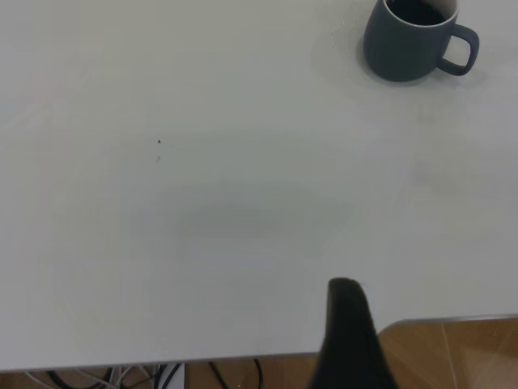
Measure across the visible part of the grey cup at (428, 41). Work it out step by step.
Physical size ≈ 12.5 cm
Opposite edges: (363, 41), (479, 41)
Apparent size = 479 - 363 = 116 px
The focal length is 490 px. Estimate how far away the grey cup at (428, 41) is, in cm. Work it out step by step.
Distance from the camera = focal length · physical size / apparent size = 490 · 12.5 / 116 = 52.8 cm
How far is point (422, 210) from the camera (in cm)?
51.6
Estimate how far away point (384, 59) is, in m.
0.561
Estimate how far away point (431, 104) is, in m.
0.572
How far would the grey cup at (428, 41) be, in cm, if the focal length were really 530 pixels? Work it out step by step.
Distance from the camera = focal length · physical size / apparent size = 530 · 12.5 / 116 = 57.1 cm
